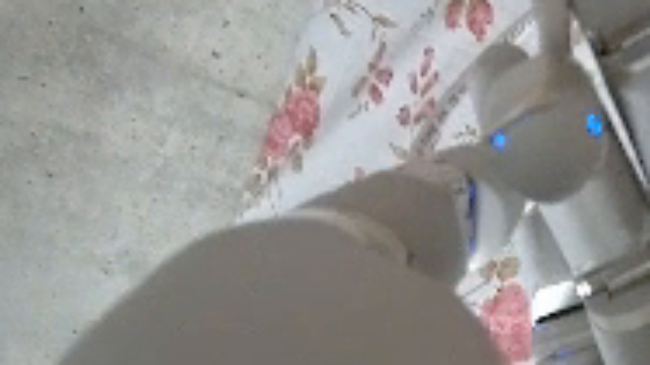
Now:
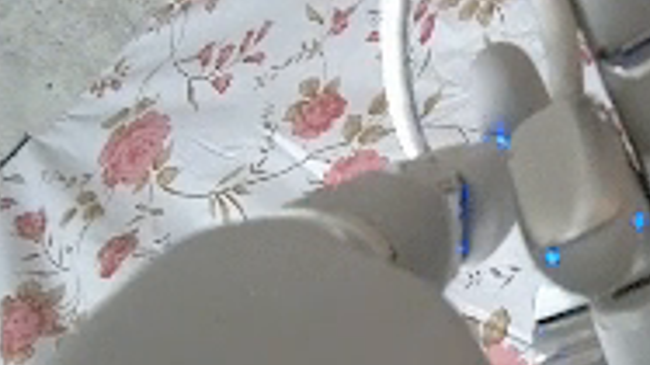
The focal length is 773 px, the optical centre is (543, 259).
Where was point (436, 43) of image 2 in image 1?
hidden
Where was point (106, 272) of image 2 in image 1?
out of view
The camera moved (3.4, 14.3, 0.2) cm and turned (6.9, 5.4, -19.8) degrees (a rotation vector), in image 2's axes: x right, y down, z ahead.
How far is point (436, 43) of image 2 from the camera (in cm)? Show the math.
In image 1: hidden, so can't triangulate
Depth: about 59.6 cm
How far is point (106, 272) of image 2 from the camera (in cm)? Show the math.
In image 1: out of view, so can't triangulate
Depth: about 63.2 cm
